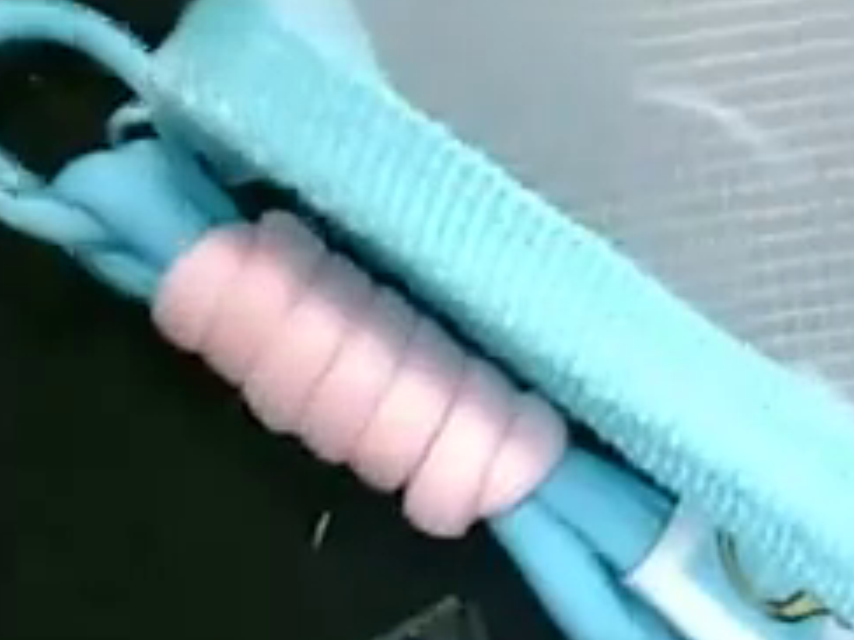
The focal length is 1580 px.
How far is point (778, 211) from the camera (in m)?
0.14
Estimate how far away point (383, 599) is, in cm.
14.7
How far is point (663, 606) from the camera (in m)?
0.14
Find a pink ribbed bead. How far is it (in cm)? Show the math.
Location: (358, 372)
Edges: (186, 253), (518, 499)
Apparent span = √((518 − 186)² + (499 − 253)²) = 413 px
True span ≈ 3.5 cm
Depth = focal length × true span ÷ apparent span = 1580 × 3.5 ÷ 413 = 13.4 cm
